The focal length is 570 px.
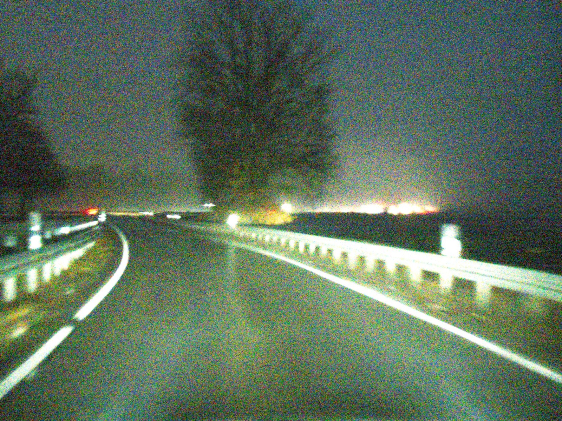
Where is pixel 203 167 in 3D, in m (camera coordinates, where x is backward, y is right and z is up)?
(-50.21, -6.90, 3.64)

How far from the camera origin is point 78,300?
9552mm

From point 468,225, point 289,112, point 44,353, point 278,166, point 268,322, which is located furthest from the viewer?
point 278,166

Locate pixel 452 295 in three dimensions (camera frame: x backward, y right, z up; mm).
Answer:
(-9800, 2950, -1389)

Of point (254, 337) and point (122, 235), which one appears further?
point (122, 235)

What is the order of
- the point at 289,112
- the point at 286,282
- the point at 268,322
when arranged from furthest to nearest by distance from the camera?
the point at 289,112 → the point at 286,282 → the point at 268,322

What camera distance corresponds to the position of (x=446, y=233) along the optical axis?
33.1 feet

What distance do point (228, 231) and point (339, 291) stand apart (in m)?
24.5

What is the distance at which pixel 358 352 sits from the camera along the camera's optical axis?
6153 mm

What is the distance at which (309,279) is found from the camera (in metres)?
12.4

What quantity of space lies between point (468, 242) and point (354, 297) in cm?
219

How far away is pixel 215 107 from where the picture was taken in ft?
106

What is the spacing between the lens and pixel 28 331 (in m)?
7.14

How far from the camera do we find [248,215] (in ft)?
113

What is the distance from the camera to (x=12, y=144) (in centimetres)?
3089

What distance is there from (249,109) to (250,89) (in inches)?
119

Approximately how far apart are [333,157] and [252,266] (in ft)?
67.0

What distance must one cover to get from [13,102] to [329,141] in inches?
742

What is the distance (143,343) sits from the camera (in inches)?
262

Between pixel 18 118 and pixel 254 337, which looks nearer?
pixel 254 337

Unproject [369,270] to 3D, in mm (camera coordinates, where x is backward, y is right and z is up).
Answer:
(-14118, 2190, -1424)

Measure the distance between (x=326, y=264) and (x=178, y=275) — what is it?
473 centimetres

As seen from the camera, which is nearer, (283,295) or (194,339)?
(194,339)
